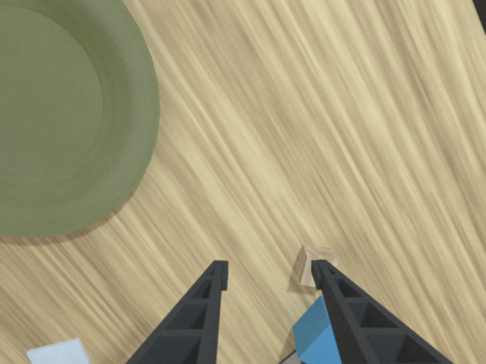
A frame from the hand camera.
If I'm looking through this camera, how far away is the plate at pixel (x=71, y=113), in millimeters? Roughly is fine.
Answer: 284
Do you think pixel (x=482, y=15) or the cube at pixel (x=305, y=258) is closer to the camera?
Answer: cube at pixel (x=305, y=258)
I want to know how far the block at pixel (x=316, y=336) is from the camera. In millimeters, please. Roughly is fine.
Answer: 308
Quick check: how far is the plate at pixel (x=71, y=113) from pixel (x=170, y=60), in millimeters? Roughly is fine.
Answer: 82
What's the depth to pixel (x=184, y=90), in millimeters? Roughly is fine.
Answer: 283
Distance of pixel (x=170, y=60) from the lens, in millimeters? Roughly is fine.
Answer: 276
